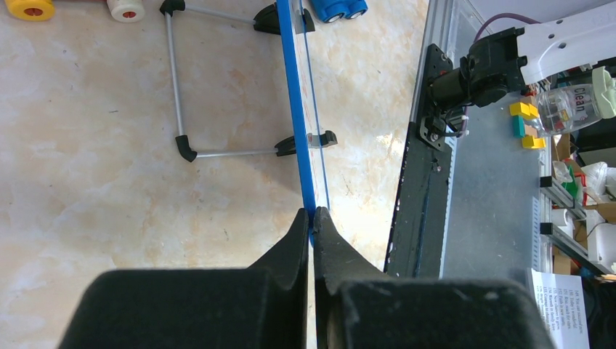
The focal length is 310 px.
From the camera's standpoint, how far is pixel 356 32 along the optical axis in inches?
18.34

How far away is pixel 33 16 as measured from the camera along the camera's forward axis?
0.23 meters

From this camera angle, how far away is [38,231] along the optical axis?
224 mm

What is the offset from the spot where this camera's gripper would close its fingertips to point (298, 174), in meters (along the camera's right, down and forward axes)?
(-0.017, -0.020, 0.218)

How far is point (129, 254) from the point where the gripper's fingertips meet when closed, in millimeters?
190

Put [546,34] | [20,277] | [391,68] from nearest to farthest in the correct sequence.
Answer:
1. [20,277]
2. [546,34]
3. [391,68]

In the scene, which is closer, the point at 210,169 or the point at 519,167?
the point at 210,169

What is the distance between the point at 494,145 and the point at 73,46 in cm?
72.9

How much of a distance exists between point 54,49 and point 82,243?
154 millimetres

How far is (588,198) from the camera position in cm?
255.2

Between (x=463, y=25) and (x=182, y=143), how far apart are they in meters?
0.66

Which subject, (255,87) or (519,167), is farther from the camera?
(519,167)

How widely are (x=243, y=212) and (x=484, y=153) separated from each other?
1.791 feet

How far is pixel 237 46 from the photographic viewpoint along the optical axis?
1.124 ft

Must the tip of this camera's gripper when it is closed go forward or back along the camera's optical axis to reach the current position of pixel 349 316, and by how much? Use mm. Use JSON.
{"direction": "back", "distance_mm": 117}

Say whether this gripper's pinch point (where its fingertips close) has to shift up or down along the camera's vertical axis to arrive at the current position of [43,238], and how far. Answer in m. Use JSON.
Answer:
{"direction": "down", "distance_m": 0.027}

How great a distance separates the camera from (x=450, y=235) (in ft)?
1.73

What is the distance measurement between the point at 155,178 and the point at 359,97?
0.956ft

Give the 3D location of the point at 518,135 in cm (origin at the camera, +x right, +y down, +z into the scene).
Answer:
(50.5, -9.6, 76.5)

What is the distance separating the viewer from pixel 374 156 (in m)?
0.45

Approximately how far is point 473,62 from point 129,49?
0.45 metres

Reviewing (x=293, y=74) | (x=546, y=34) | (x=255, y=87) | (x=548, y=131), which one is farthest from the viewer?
(x=548, y=131)

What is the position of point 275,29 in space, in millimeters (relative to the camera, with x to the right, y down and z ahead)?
(-44, -170, 367)

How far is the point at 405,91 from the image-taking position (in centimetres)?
52.0

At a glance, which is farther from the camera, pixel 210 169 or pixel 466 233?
pixel 466 233

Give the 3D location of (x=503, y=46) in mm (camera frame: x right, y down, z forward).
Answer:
(267, -179, 435)

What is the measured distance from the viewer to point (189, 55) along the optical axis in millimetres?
309
